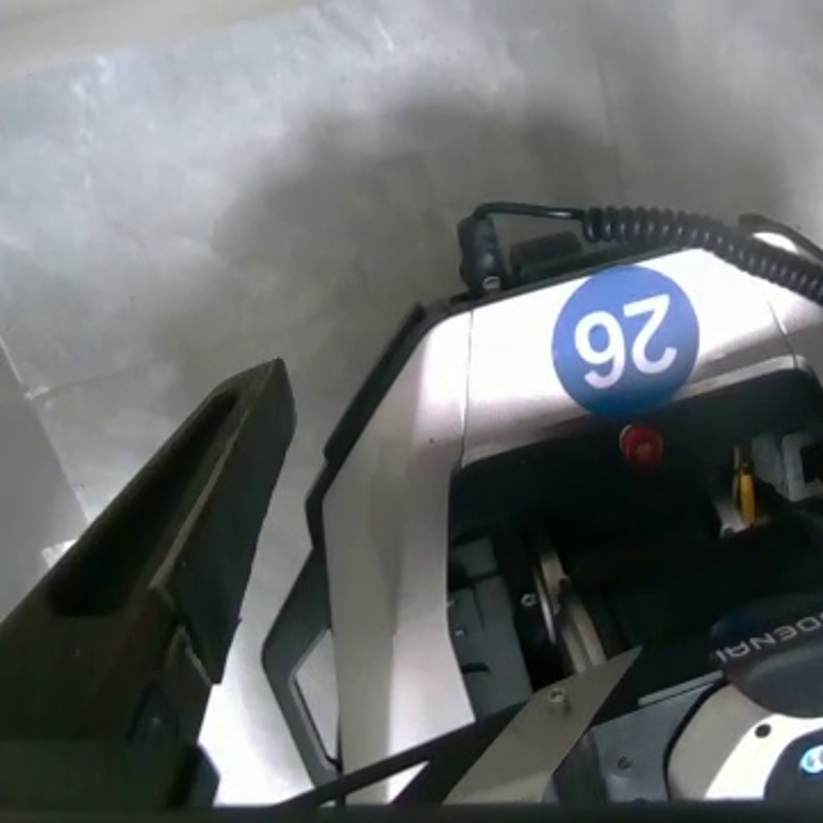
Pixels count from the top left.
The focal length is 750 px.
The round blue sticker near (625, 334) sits 48cm from the camera.
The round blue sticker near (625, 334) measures 10cm across.
